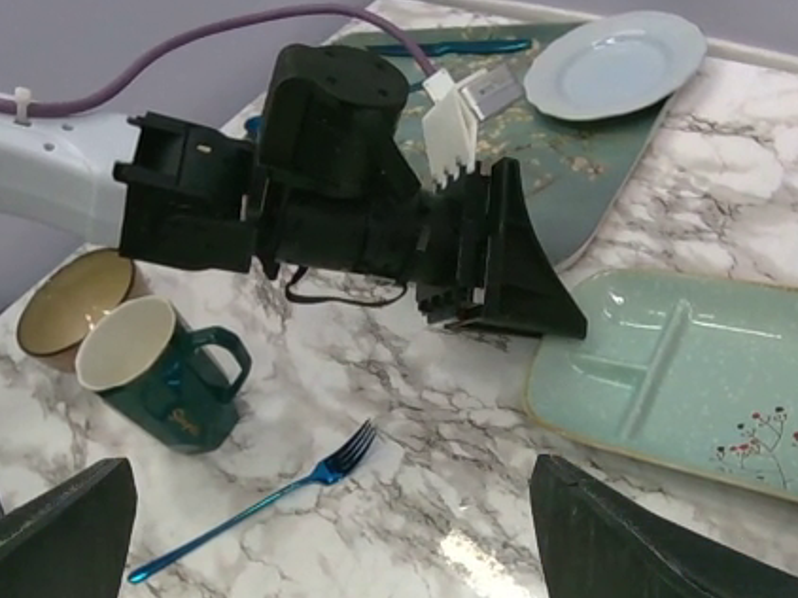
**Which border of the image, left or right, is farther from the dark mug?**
right

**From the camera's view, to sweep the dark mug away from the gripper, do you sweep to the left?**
yes

